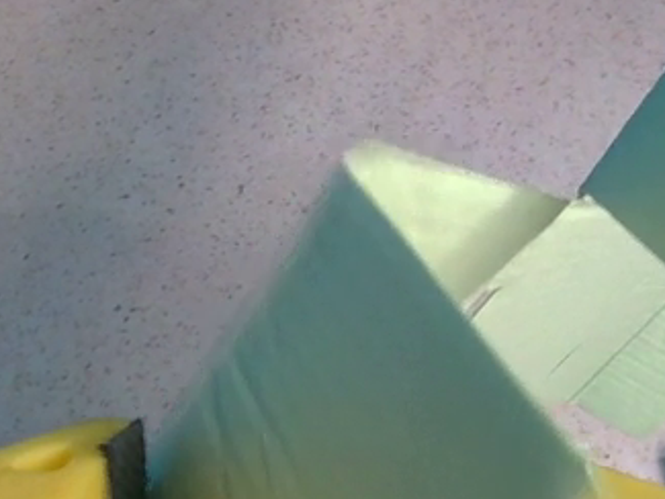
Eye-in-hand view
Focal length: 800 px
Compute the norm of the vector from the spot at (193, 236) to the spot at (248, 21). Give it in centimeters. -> 18.8 cm.
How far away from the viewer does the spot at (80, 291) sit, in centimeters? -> 47.1 cm.
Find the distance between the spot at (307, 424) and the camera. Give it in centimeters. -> 7.9 cm.
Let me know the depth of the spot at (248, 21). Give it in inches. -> 23.0 in.
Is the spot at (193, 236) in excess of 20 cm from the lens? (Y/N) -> Y.
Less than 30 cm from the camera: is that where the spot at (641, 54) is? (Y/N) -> N.
